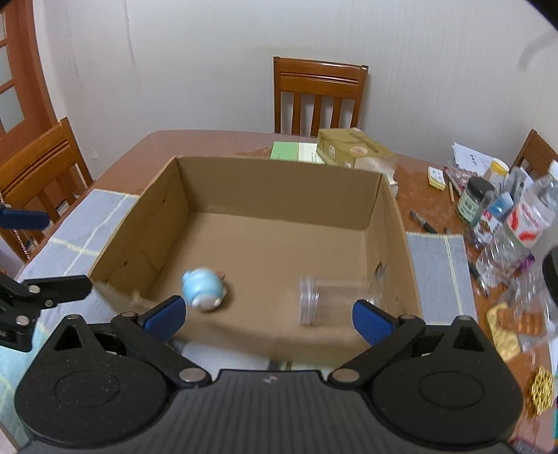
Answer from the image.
Does the camera see the spot at (75, 296) from a shorter distance than the spot at (413, 67)?
a) Yes
b) No
a) Yes
Please report the distance between the lens and the spot at (267, 385).
a) 0.053 meters
b) 0.029 meters
a) 0.053 meters
The spot at (336, 322) and the spot at (277, 167): which one is nearer to the camera?
a) the spot at (277, 167)
b) the spot at (336, 322)
b) the spot at (336, 322)
the camera and the spot at (415, 203) less than 0.3 meters apart?
a) Yes
b) No
b) No
